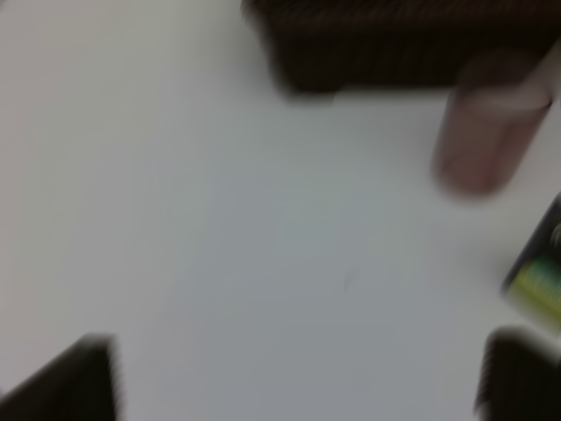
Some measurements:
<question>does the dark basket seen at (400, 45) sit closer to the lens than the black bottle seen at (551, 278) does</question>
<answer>no</answer>
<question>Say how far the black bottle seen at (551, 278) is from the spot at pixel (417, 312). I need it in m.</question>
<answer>0.090</answer>
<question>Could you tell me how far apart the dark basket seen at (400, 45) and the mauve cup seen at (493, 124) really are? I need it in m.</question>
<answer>0.134</answer>
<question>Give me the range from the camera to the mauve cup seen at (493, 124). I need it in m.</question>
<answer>0.410</answer>
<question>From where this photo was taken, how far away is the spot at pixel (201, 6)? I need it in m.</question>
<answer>0.676</answer>
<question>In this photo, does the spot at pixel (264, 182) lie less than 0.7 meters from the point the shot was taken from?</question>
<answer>yes</answer>
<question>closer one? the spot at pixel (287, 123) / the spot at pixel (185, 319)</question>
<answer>spot at pixel (185, 319)</answer>
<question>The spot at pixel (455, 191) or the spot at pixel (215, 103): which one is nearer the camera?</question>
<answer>spot at pixel (455, 191)</answer>
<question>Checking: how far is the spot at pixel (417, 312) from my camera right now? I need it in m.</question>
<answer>0.410</answer>
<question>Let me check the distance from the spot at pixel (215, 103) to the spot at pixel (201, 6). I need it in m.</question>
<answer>0.181</answer>
